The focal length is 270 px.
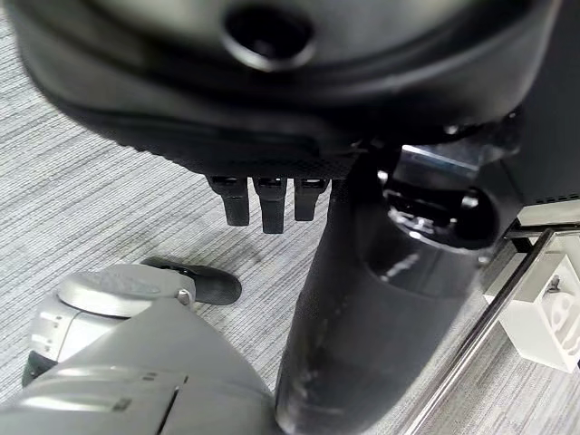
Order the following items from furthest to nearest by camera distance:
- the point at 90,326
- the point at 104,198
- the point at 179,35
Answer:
the point at 104,198 > the point at 90,326 > the point at 179,35

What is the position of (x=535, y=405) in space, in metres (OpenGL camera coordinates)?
(0.780, -0.598, -0.916)

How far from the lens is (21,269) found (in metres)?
0.464

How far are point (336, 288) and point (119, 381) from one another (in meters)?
0.151

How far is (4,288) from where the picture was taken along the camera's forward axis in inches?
17.92

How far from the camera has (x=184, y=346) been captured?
0.196 metres

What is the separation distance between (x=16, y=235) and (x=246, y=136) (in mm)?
626

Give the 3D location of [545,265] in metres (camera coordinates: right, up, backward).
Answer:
(0.646, -0.102, -0.736)

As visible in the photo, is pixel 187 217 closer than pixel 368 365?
No

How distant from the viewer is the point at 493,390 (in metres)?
0.841

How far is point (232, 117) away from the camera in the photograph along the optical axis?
0.182ft

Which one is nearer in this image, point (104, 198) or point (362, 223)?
point (362, 223)

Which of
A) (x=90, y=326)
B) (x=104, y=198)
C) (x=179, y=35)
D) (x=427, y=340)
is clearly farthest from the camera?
(x=104, y=198)

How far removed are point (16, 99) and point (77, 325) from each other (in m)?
0.489

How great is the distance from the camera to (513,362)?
2.888ft

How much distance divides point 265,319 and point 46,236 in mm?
429

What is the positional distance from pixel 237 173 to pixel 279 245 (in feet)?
1.770

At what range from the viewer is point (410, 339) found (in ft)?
0.213

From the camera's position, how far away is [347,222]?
0.064m

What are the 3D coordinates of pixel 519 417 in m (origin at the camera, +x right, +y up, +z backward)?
(0.704, -0.617, -0.887)

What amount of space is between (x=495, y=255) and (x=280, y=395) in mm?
961

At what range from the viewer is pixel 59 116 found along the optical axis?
19.23 inches

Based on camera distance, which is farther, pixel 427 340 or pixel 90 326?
pixel 90 326
